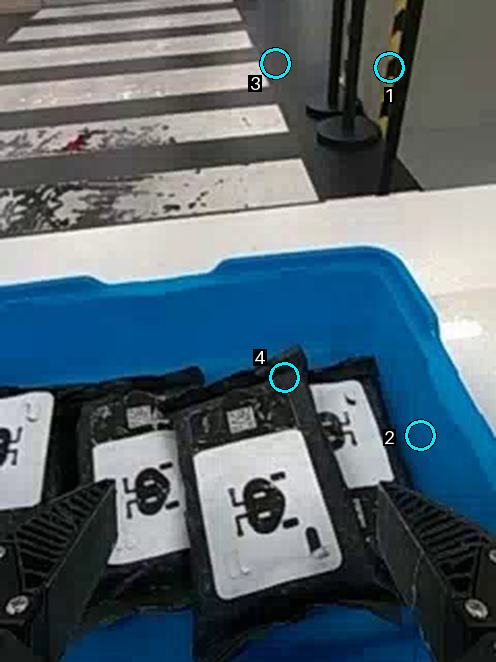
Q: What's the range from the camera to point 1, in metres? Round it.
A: 2.1m.
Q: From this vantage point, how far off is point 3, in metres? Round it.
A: 3.2m.
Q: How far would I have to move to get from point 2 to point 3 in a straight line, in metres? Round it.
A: 3.6m.
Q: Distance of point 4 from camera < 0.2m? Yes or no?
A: No.
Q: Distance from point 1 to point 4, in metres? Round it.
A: 2.3m.
